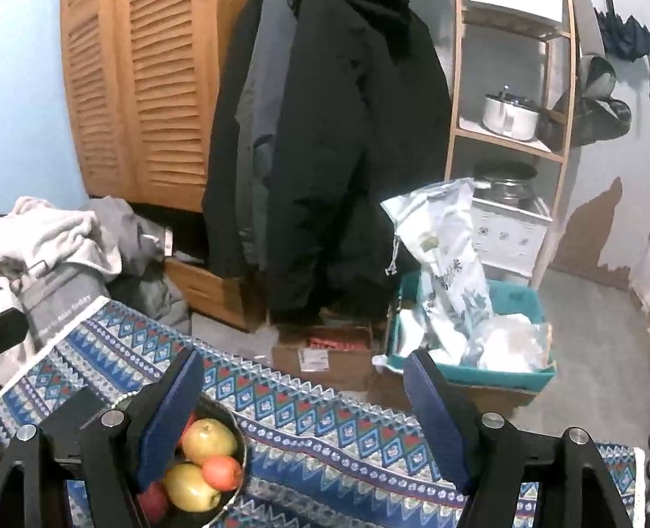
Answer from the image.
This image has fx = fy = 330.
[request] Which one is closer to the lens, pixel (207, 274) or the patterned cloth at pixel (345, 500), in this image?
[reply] the patterned cloth at pixel (345, 500)
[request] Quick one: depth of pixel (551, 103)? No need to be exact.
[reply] 71 centimetres
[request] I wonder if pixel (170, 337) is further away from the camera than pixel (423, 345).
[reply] no
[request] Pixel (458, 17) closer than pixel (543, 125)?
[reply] yes
